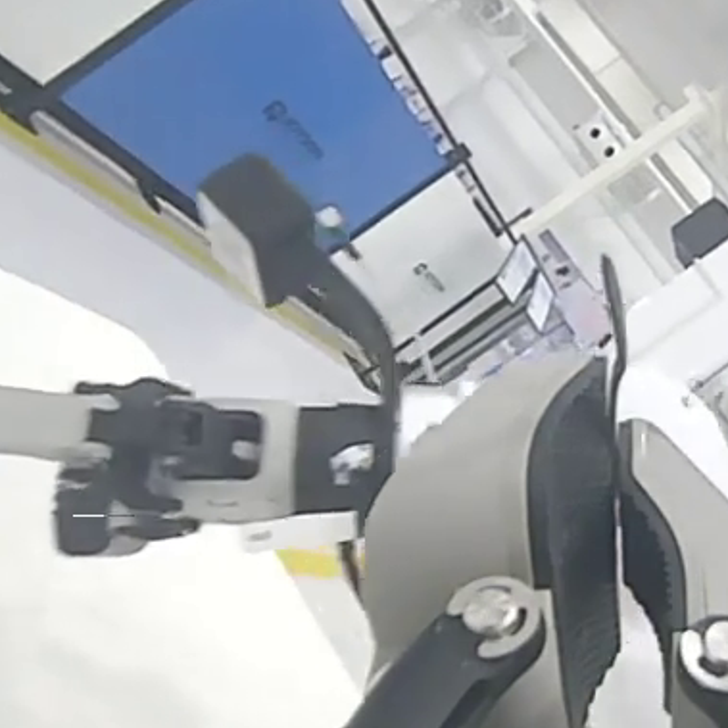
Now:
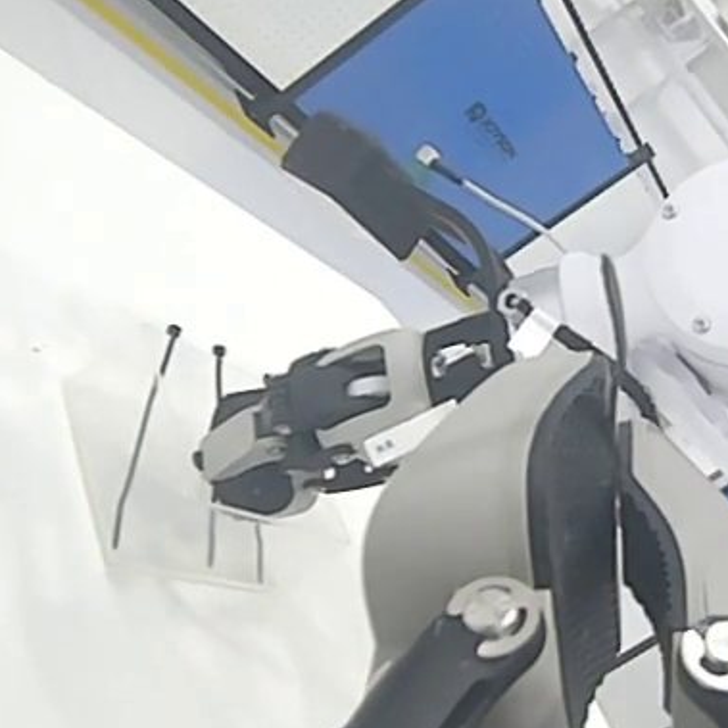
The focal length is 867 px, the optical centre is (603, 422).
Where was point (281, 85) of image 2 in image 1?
[41, 79]
